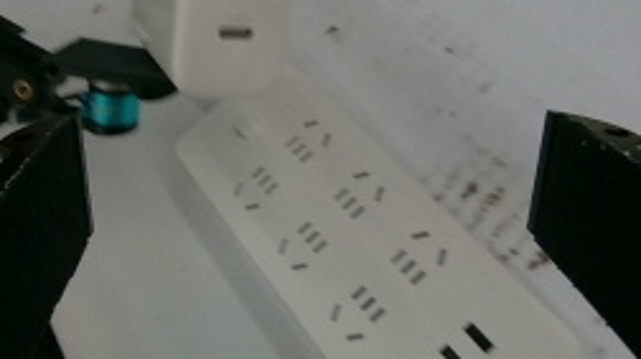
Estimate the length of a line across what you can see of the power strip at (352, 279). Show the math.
Actual size ≈ 8.5 cm
Endpoints: (305, 329), (430, 199)
Size in pixels = √((430 - 305)² + (329 - 199)²) = 180 px
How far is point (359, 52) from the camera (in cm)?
34.6
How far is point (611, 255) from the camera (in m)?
0.08
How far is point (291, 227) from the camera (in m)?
0.28
